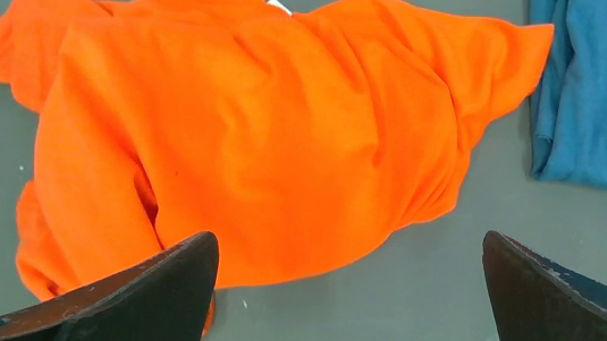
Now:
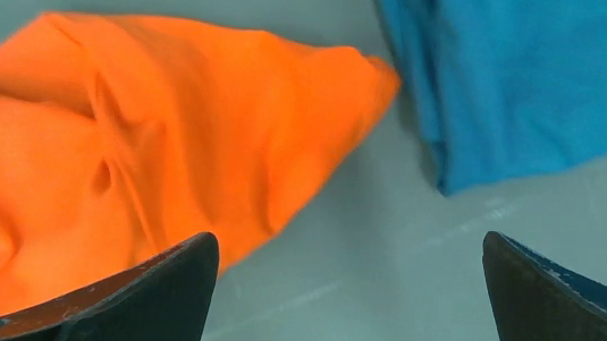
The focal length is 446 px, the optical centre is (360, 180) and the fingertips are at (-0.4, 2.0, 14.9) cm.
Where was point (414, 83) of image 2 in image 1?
[542, 102]
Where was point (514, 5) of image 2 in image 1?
out of view
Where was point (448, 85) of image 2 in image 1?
[566, 105]
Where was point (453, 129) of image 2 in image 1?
[561, 132]
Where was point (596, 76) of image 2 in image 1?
out of view
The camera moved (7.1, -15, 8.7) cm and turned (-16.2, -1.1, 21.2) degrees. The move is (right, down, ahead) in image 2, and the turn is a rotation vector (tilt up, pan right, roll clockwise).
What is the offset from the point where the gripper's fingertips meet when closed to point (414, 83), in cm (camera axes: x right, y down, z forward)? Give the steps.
Match in image 1: (542, 102)
Lens distortion: small
Corrected for the turn = (542, 102) rotated by (16.2, 1.1, -21.2) degrees = (504, -111)
Disparity in y = -111 - 83 = -194 px
Pixels from centre = -111 - 180 = -291 px
Depth = (focal length * move down - pixels from centre * move ahead) / disparity = (446 * (-15) - (-291) * 8.7) / (-194) = (-6690 - (-2531.7)) / (-194) = -4158.3 / (-194) = 21.4 cm
Right of the camera = (x - centre x) * depth / focal length = (414 - 360) * 21.4 / 446 = 2.6 cm
Down from the camera = (y - centre y) * depth / focal length = (83 - 180) * 21.4 / 446 = -4.7 cm
Offset = (right, down, depth) - fingertips = (2.6, -4.7, 21.4) - (-0.4, 2.0, 14.9) = (3.0, -6.7, 6.5) cm
Would the fingertips close on that exact spot? no
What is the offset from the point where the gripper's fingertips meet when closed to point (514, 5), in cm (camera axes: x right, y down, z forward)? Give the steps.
Match in image 1: out of view, so can't triangulate
Estimated depth: about 20.3 cm
Right of the camera: about 7.1 cm
Down from the camera: about -8.1 cm
Offset = (right, down, depth) - fingertips = (7.1, -8.1, 20.3) - (-0.4, 2.0, 14.9) = (7.5, -10.1, 5.4) cm
Would the fingertips close on that exact spot? no
